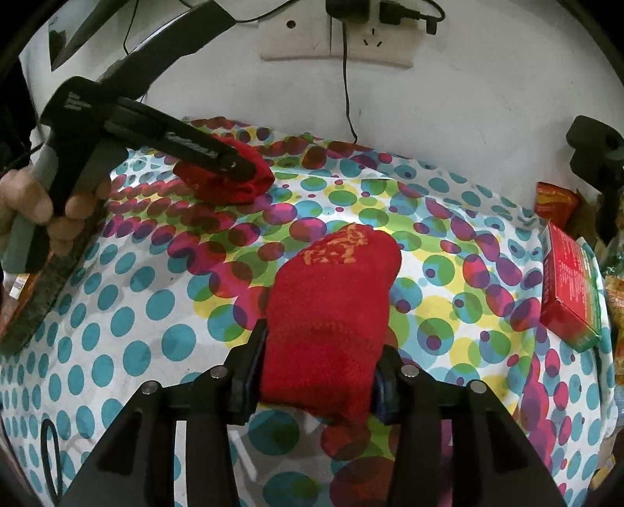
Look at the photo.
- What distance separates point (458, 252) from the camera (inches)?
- 6.2in.
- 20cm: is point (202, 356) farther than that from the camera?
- Nope.
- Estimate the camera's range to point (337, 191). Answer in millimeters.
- 208mm.
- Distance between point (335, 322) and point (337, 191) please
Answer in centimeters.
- 15.5cm.
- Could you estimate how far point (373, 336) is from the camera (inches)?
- 3.2in.
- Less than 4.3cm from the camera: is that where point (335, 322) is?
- Nope.
